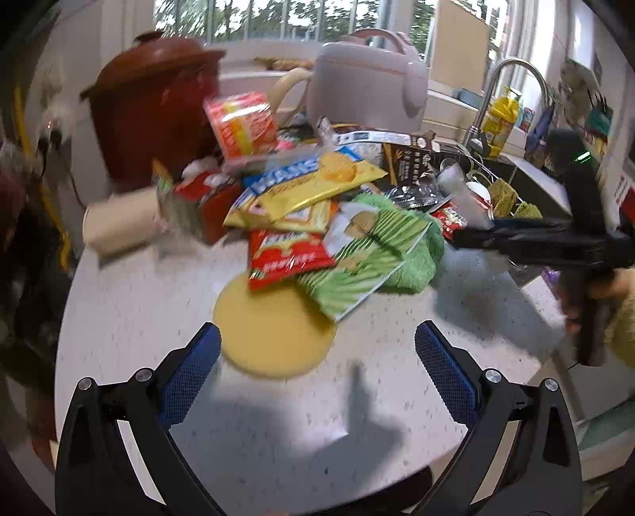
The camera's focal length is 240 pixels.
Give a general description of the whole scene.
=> A cluttered white speckled kitchen counter holds a pile of snack packets and other packages, with a pot and a light-coloured kettle behind them near a window. Black gripper jaws with blue pads reach in from the bottom, and another black gripper device is held at the right.
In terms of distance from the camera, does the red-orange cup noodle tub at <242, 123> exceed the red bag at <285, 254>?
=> Yes
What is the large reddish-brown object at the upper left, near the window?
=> It is a lidded pot.
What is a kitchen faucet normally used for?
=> It is used to supply running water for washing and filling things.
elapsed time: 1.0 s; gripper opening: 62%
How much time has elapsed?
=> The elapsed time is 1.0 s.
